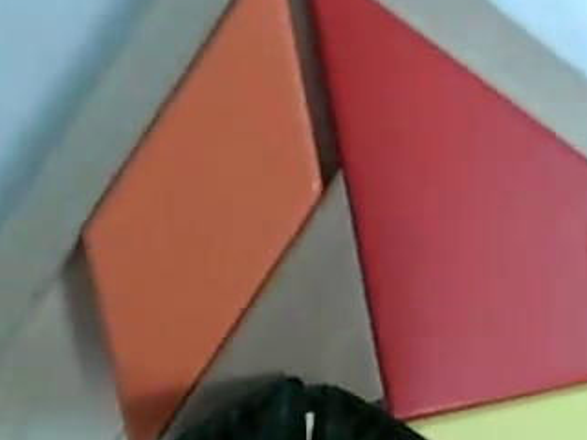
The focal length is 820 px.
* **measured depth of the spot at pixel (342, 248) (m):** 0.12
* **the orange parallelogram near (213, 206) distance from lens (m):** 0.11
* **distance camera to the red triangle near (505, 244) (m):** 0.12
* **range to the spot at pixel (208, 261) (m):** 0.12
